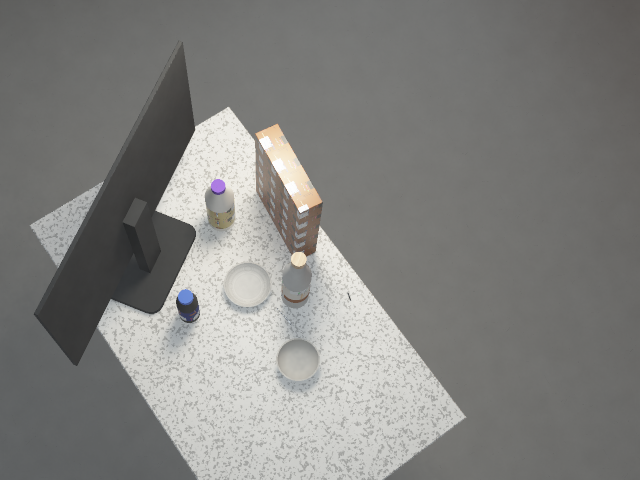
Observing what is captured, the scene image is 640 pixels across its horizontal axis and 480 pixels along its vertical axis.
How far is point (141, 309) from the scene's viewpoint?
2018 mm

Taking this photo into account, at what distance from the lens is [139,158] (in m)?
1.757

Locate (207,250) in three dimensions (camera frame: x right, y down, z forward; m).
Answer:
(-0.247, 0.023, 2.084)

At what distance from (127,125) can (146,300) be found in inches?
42.73

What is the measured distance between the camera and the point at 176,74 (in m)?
1.783

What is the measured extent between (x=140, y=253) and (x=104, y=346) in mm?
858

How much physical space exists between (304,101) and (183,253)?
1.102m

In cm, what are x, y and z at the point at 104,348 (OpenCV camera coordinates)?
(-61.5, 31.0, 271.2)

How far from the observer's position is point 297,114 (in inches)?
118.70

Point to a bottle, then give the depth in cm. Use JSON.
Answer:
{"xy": [220, 206], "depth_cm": 198.1}

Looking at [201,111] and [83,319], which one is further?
[201,111]

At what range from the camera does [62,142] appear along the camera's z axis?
2.935 metres

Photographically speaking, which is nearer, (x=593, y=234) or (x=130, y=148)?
(x=130, y=148)

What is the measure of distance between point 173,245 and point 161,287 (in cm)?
9.9

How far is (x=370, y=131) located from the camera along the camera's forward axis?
3.008 m

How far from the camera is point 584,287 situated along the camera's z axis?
286.0 centimetres

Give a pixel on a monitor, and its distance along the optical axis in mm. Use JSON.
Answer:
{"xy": [127, 224], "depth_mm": 1799}

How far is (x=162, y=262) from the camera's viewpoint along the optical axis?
2058 millimetres

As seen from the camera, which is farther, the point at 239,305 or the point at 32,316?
the point at 32,316
